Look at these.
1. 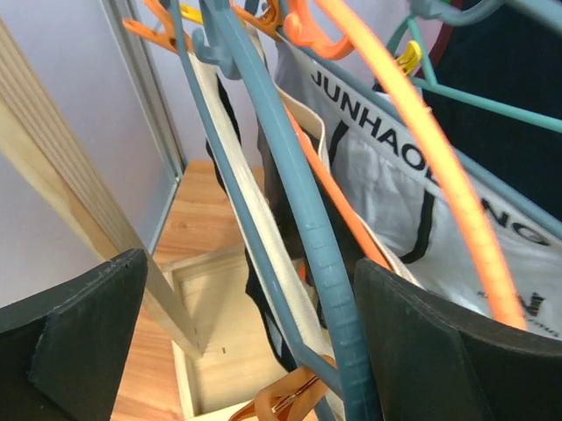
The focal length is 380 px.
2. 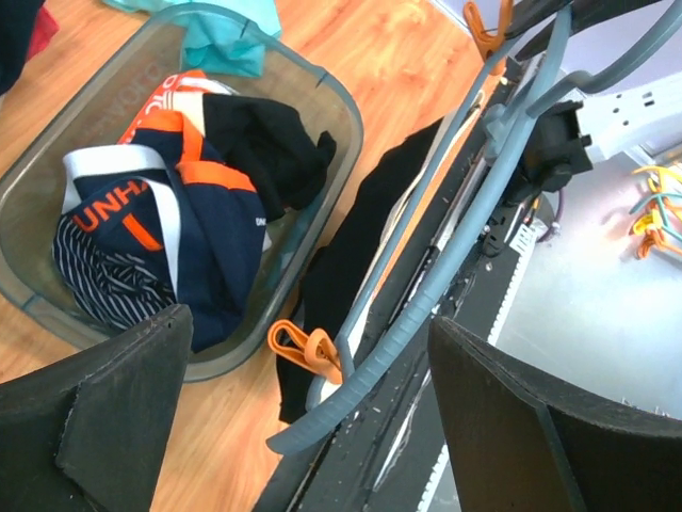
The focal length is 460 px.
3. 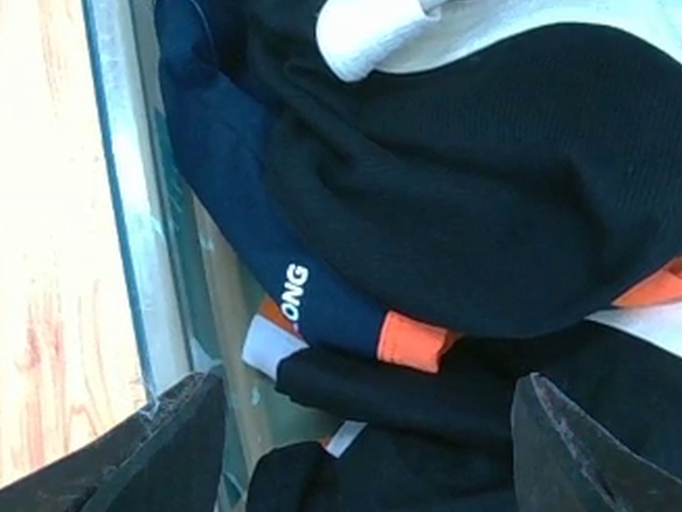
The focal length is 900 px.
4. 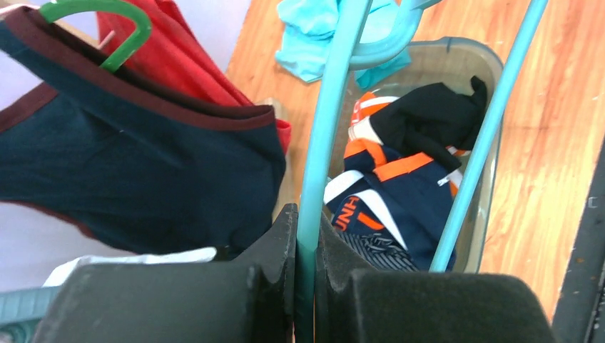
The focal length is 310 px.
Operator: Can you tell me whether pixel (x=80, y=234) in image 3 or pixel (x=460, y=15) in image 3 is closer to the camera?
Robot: pixel (x=460, y=15) in image 3
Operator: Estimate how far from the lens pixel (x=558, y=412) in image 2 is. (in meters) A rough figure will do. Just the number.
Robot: 0.07
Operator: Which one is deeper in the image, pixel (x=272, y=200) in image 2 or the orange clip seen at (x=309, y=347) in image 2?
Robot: pixel (x=272, y=200) in image 2
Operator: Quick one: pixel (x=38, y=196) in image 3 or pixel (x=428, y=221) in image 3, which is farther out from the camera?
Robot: pixel (x=38, y=196) in image 3
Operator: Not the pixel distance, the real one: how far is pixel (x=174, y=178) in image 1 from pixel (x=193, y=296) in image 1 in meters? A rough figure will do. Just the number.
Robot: 0.26
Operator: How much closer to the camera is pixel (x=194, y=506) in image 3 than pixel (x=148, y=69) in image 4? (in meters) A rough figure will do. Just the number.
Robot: 0.20
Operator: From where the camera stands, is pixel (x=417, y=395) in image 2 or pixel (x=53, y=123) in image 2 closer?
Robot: pixel (x=53, y=123) in image 2
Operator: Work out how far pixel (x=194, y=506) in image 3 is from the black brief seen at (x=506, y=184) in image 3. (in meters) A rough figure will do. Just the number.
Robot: 0.15
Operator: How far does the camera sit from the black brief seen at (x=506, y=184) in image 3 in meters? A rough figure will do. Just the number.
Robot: 0.25
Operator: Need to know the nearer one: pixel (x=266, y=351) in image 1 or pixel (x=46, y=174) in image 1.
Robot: pixel (x=46, y=174) in image 1
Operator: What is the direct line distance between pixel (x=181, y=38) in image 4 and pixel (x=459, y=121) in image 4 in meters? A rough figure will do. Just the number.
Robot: 0.34
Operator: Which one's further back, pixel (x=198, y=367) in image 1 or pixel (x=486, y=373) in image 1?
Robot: pixel (x=198, y=367) in image 1
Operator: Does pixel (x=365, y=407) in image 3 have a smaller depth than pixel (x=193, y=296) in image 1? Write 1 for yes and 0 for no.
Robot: 1
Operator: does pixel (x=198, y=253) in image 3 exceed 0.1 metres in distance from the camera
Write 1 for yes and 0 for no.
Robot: 1
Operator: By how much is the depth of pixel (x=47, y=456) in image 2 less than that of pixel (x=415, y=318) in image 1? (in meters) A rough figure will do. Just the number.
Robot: 0.03
